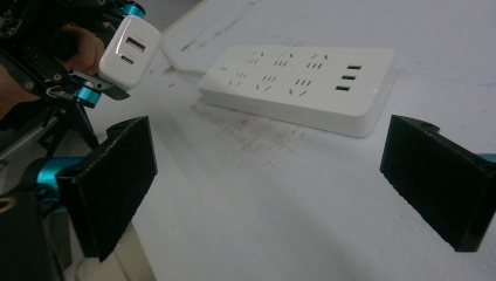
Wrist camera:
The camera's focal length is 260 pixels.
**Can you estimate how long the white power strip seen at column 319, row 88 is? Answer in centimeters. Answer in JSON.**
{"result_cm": 20.9}

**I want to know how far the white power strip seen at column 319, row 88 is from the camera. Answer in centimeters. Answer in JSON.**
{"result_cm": 23.8}

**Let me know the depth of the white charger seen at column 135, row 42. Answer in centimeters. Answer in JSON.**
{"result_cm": 17.5}

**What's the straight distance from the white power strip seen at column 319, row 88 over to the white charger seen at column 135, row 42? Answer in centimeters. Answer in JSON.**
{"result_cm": 16.0}

